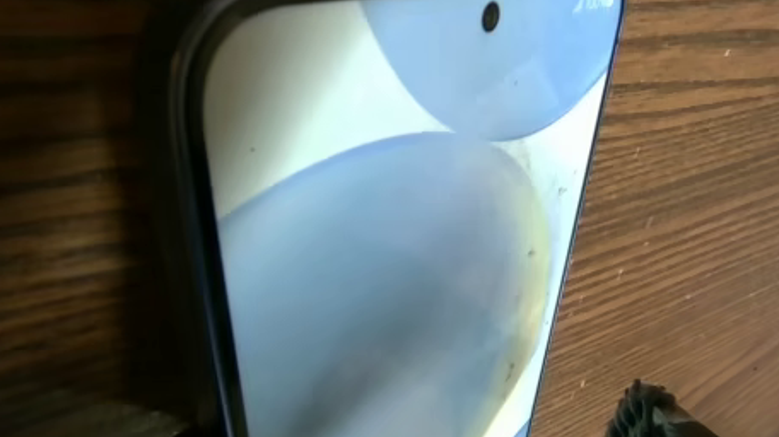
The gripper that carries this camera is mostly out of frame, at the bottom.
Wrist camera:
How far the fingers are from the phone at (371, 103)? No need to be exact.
Looks like 0.06 metres.

